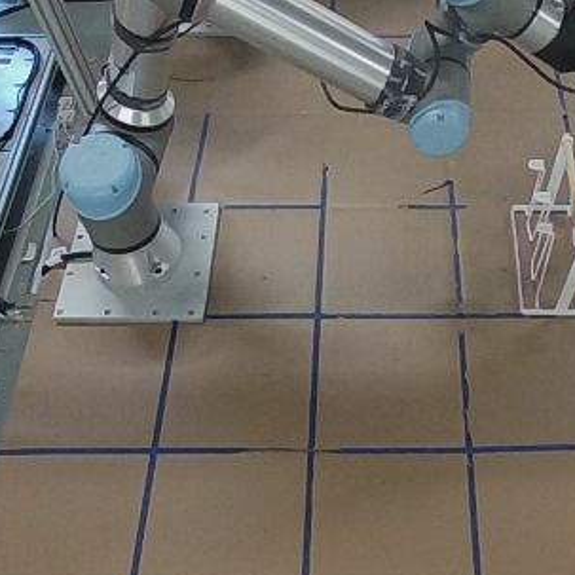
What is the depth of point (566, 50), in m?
0.918
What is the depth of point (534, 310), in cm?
118.1
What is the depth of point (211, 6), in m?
0.761
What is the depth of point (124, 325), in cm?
117.1
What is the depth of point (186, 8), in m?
0.754
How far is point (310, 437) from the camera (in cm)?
107.4
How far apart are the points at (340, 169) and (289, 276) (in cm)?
26.1
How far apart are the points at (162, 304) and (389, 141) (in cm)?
54.9
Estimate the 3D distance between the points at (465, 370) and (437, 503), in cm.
22.3
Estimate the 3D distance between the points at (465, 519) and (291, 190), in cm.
68.9
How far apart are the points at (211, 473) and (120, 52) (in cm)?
61.5
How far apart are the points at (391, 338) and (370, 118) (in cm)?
51.2
